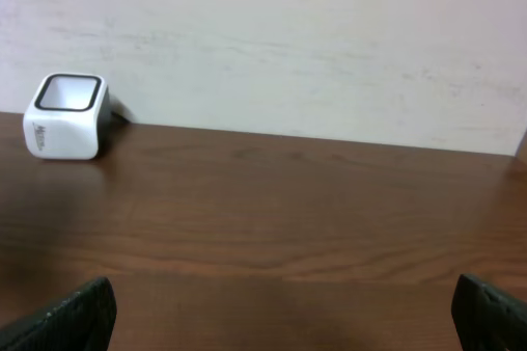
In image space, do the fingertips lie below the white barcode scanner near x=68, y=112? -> yes
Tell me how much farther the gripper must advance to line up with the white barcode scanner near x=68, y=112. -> 0.351 meters
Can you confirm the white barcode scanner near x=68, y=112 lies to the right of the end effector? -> no
